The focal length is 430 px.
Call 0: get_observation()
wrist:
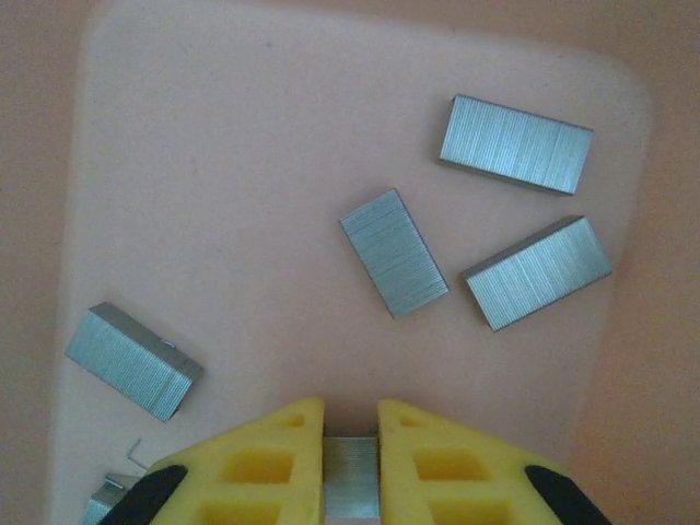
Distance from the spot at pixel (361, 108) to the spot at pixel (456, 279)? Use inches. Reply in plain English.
The estimated distance from the spot at pixel (361, 108) to the spot at pixel (456, 279) is 1.6 in.
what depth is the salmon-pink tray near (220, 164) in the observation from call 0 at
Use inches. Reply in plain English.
The salmon-pink tray near (220, 164) in the observation from call 0 appears at a camera distance of 3.5 in.
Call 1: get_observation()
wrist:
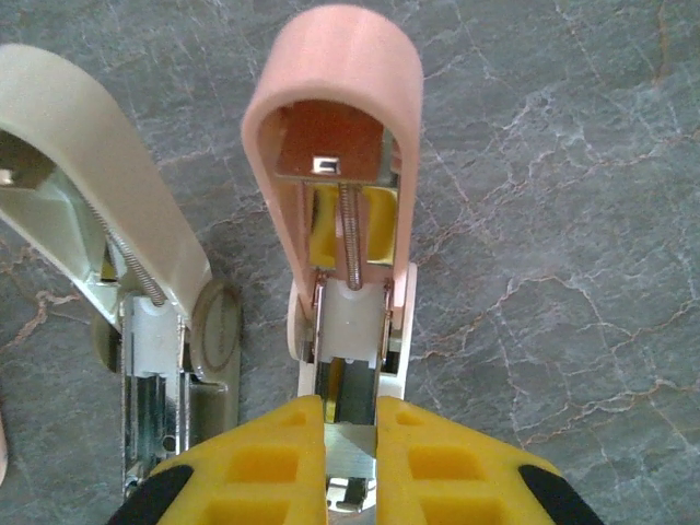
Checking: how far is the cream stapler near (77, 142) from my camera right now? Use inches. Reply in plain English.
From the viewpoint of this photo, the cream stapler near (77, 142) is 2.4 in away.
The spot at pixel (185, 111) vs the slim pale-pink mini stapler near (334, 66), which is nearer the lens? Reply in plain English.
Between the spot at pixel (185, 111) and the slim pale-pink mini stapler near (334, 66), the one closer to the camera is the slim pale-pink mini stapler near (334, 66).
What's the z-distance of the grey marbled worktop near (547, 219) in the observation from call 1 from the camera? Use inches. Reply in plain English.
The depth of the grey marbled worktop near (547, 219) in the observation from call 1 is 4.3 in.
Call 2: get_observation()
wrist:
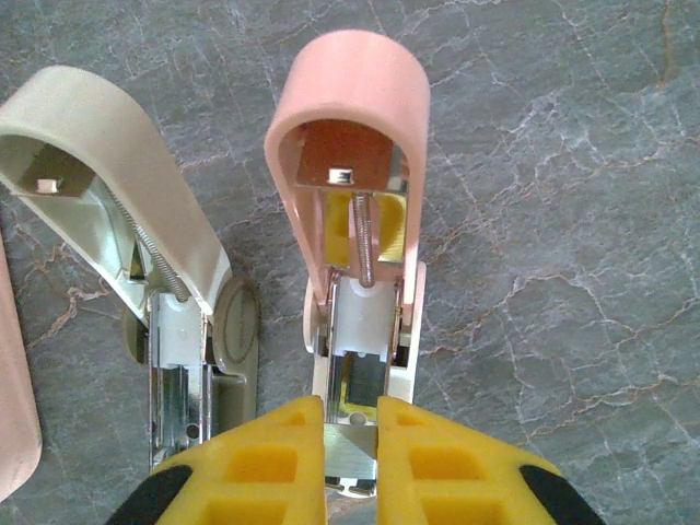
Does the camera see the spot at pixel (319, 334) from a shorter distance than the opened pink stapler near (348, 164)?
no
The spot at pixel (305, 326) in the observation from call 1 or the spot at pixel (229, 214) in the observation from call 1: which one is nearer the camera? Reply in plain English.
The spot at pixel (305, 326) in the observation from call 1 and the spot at pixel (229, 214) in the observation from call 1 differ in depth, and the closer of them is the spot at pixel (305, 326) in the observation from call 1.
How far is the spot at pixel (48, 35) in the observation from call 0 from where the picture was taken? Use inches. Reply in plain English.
The spot at pixel (48, 35) in the observation from call 0 appears at a camera distance of 3.4 in.
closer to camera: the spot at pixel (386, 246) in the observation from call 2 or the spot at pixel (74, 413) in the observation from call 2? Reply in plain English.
From the camera's viewpoint, the closer of the spot at pixel (386, 246) in the observation from call 2 and the spot at pixel (74, 413) in the observation from call 2 is the spot at pixel (386, 246) in the observation from call 2.
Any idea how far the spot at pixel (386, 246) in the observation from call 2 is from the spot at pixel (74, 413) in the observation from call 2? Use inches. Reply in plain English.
A string stretched from the spot at pixel (386, 246) in the observation from call 2 to the spot at pixel (74, 413) in the observation from call 2 would measure 4.8 in.
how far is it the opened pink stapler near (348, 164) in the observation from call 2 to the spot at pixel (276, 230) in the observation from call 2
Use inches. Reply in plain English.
Straight-line distance, the opened pink stapler near (348, 164) in the observation from call 2 to the spot at pixel (276, 230) in the observation from call 2: 2.6 in.
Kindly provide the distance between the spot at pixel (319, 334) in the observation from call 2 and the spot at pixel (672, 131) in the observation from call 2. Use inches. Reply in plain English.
Straight-line distance, the spot at pixel (319, 334) in the observation from call 2 to the spot at pixel (672, 131) in the observation from call 2: 4.1 in.
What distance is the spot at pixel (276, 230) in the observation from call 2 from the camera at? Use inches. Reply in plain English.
The spot at pixel (276, 230) in the observation from call 2 has a depth from the camera of 4.9 in.
